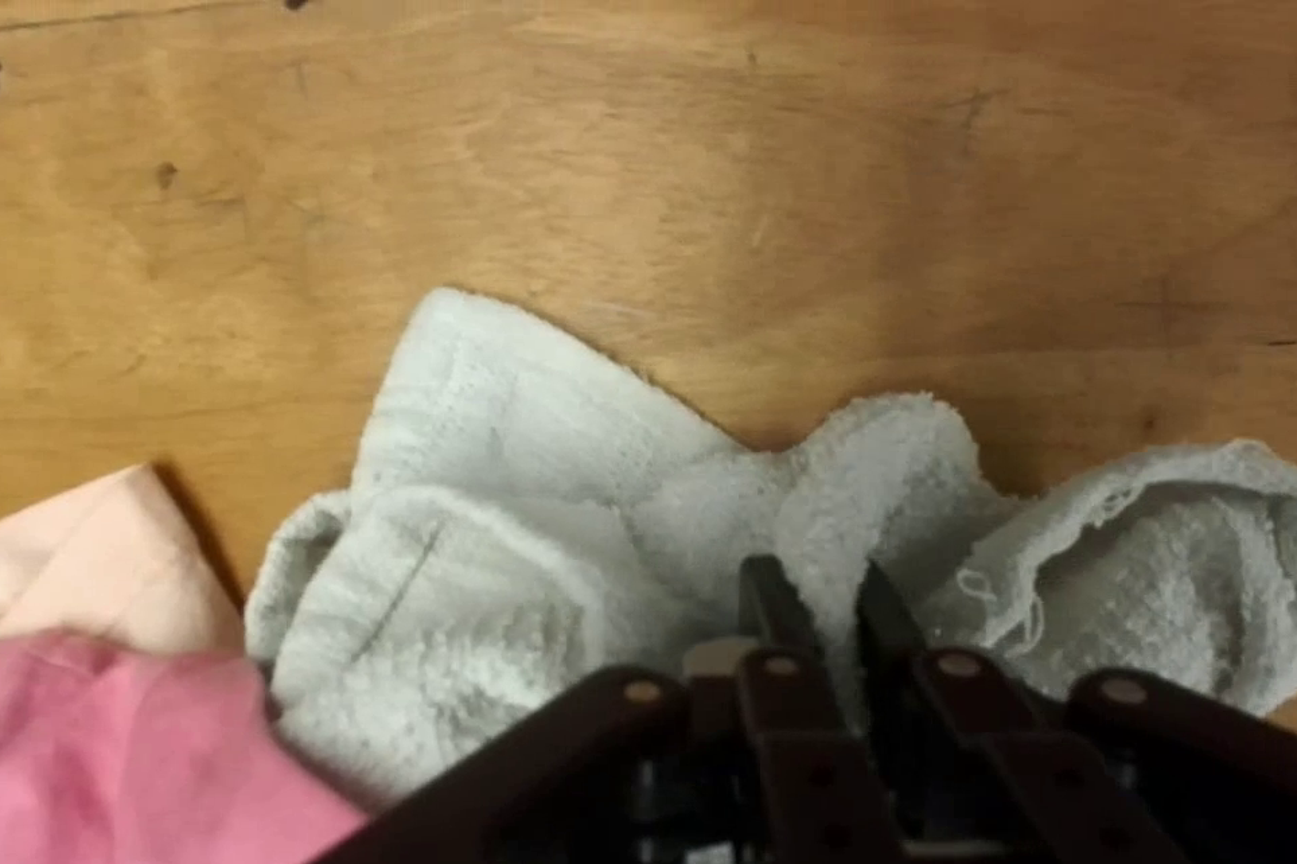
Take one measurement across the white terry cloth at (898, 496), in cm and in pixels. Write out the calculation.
Physical span ~ 18.3 cm
Opposite edges: (265, 562), (1275, 457)
Span in pixels = sqrt((1275 - 265)**2 + (562 - 457)**2) = 1015 px
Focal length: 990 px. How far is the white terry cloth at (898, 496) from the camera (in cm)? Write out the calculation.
Depth = focal length * physical span / span in pixels = 990 * 18.3 / 1015 = 17.8 cm
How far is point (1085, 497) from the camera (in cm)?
15.1
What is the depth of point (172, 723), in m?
0.178
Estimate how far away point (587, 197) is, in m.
0.196
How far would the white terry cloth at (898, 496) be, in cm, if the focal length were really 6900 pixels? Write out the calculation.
Depth = focal length * physical span / span in pixels = 6900 * 18.3 / 1015 = 124.4 cm
